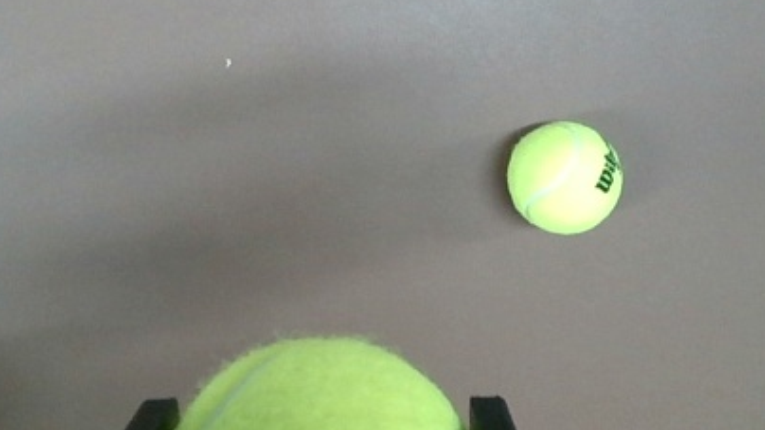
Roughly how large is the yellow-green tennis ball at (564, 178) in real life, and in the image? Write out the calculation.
Physical size ≈ 6.5 cm
Edge pixels: (508, 178), (622, 178)
Size in the image = 622 - 508 = 114 px
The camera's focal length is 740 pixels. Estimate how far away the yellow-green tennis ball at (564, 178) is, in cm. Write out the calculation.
Depth = focal length * physical size / size in the image = 740 * 6.5 / 114 = 42.2 cm
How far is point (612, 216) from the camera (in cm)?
48.4
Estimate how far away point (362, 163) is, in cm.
47.8
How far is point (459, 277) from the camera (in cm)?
49.0
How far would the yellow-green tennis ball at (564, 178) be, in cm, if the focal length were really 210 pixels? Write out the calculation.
Depth = focal length * physical size / size in the image = 210 * 6.5 / 114 = 12.0 cm
